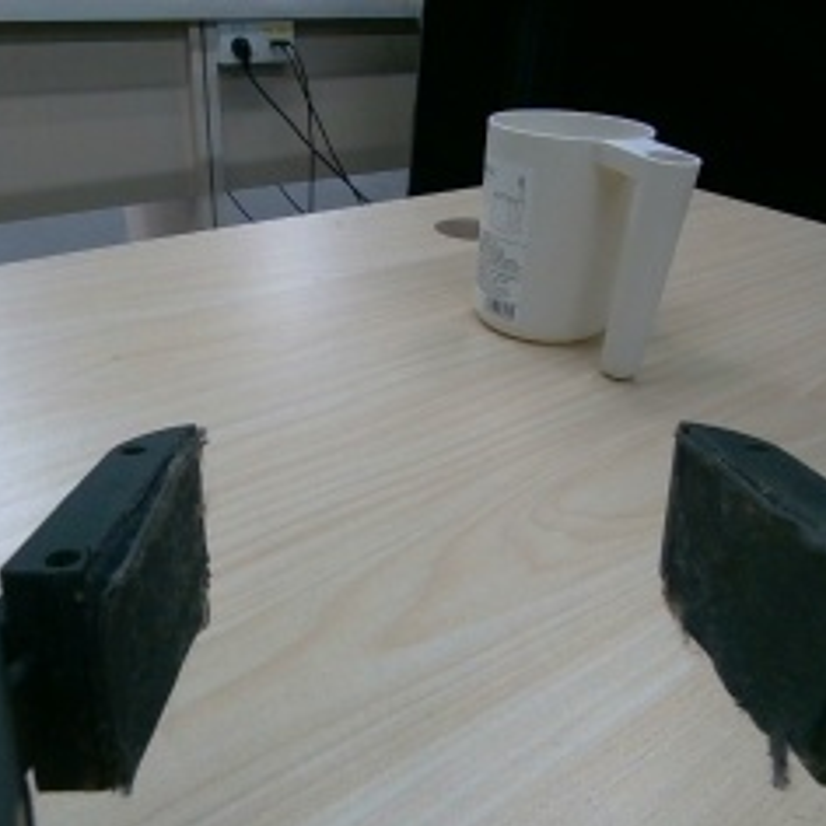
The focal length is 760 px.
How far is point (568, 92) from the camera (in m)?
1.33
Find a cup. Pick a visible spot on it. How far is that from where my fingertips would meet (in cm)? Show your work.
Where the fingertips would meet: pixel (442, 470), depth: about 11.4 cm
Cup: pixel (586, 187), depth: about 32.5 cm
Ahead = object depth - fingertip depth = 32.5 - 11.4 = 21.1 cm
Right of the fingertips: about 7.9 cm
Down from the fingertips: about -10.7 cm
Distance = sqrt(ahead^2 + right^2 + down^2) = sqrt(21.1^2 + 7.9^2 + (-10.7)^2) = 24.9 cm
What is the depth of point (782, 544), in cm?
7.7
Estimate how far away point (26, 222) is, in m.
1.59
